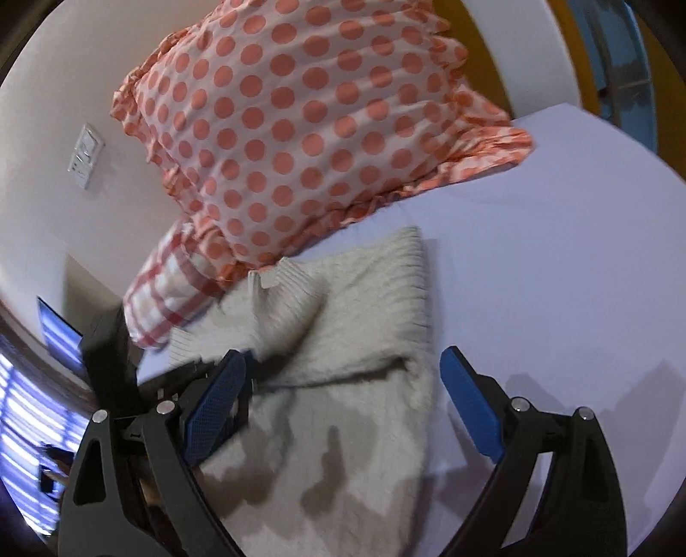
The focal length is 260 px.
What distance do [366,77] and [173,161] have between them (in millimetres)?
326

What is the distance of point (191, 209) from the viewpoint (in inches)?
15.60

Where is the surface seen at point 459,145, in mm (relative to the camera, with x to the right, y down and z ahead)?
(159, -187, 302)

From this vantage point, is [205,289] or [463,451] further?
[205,289]

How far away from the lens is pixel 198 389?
7.9cm

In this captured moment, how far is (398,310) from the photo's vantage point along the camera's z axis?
0.208m

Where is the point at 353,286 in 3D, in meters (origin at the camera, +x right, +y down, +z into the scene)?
(0.010, 0.004, 0.270)

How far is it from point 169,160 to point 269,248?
0.782ft

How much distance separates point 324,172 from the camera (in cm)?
31.5

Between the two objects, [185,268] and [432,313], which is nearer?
[432,313]

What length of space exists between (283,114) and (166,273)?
36.4 centimetres

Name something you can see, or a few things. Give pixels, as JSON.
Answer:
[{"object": "screen", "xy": [58, 339]}, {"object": "wall switch", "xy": [86, 157]}]

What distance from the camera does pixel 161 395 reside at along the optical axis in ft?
0.406

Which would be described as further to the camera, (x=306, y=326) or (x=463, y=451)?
(x=306, y=326)

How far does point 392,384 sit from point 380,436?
4.5 centimetres

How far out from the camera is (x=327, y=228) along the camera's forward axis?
38.2cm

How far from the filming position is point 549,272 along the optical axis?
6.91 inches

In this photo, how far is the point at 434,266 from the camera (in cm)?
25.0
